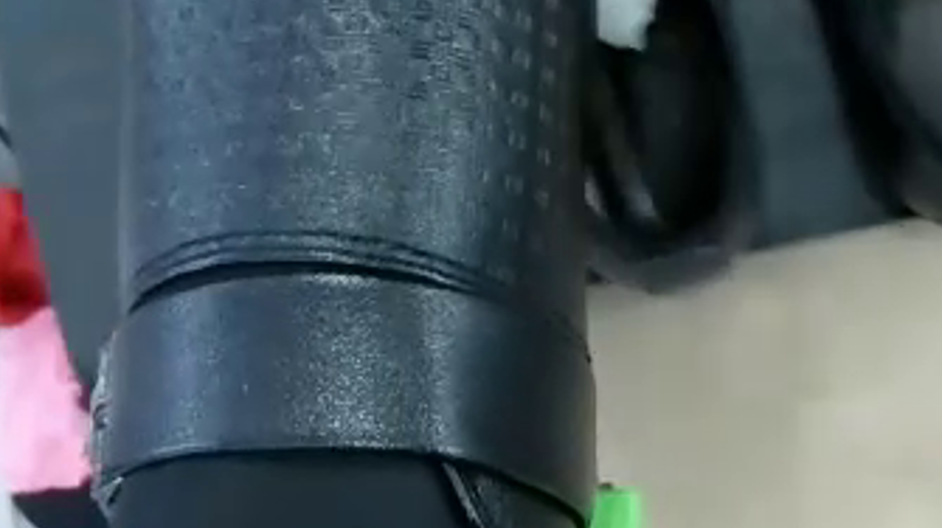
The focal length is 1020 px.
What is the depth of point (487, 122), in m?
0.125
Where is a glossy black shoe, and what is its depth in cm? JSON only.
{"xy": [347, 400], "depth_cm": 10.9}
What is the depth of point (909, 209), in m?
0.375
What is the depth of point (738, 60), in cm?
30.6
